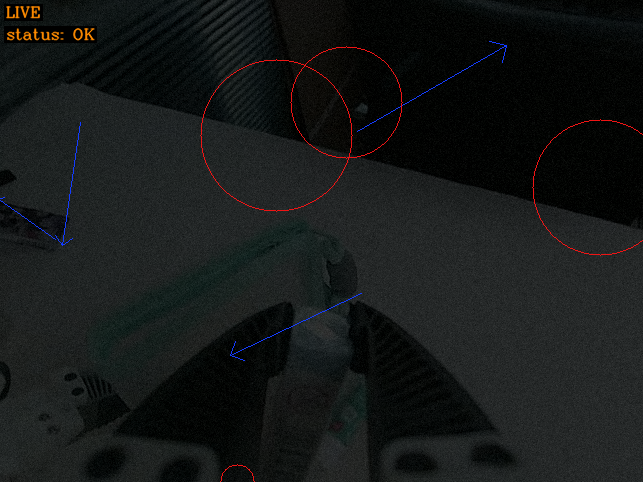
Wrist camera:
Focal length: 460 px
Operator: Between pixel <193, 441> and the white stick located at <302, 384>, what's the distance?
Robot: 5.8 centimeters
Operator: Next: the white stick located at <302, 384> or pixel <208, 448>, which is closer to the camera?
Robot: Pixel <208, 448>, it seems.
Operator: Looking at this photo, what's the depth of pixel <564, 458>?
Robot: Roughly 35.7 centimeters from the viewpoint.
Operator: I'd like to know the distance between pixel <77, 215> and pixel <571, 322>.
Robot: Approximately 54.9 centimeters.
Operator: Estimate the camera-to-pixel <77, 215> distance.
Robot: About 55.5 centimeters.
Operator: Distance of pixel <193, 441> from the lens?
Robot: Maybe 7.8 centimeters.
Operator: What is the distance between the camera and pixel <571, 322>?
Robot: The camera is 43.1 centimeters from pixel <571, 322>.
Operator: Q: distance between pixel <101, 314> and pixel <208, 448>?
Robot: I'd say 44.0 centimeters.
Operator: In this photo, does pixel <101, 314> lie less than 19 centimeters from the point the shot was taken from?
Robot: No
